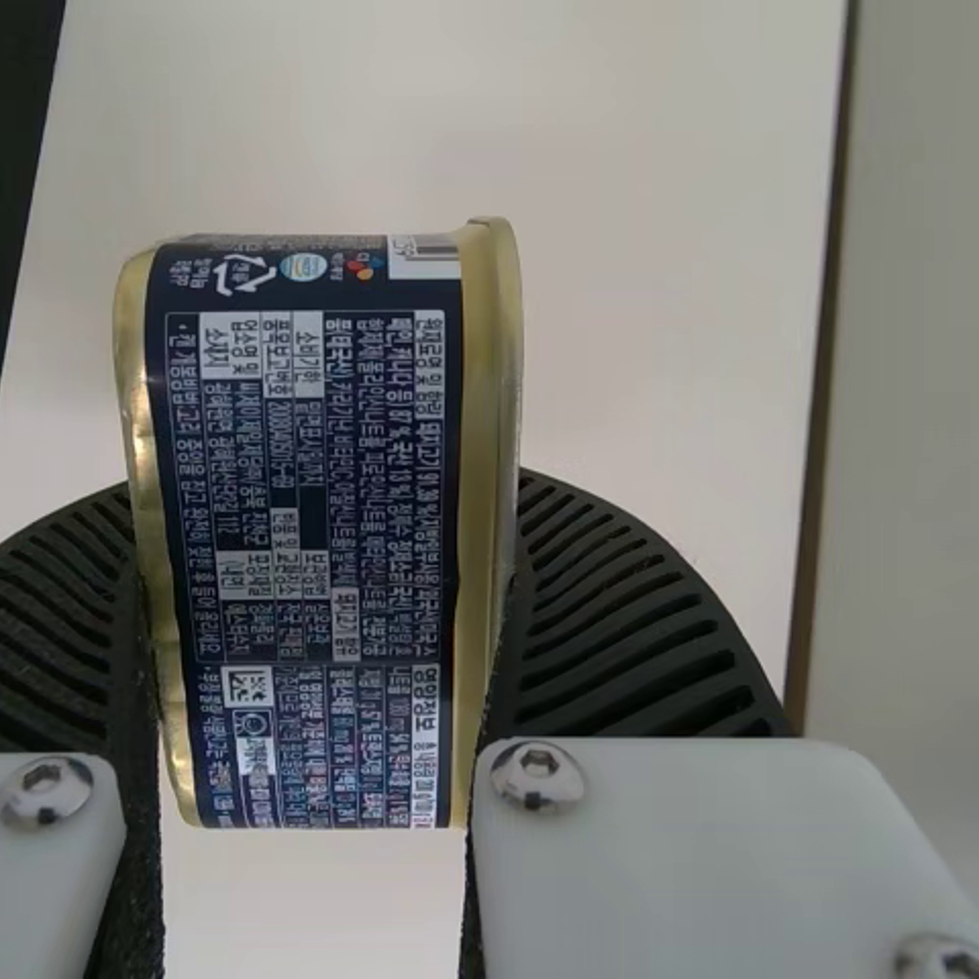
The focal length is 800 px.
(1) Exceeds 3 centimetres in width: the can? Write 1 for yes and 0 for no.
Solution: 1
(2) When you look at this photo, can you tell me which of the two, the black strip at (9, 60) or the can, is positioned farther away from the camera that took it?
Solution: The black strip
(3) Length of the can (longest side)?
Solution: Around 7.9 centimetres
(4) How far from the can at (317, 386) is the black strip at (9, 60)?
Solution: Around 21.6 centimetres
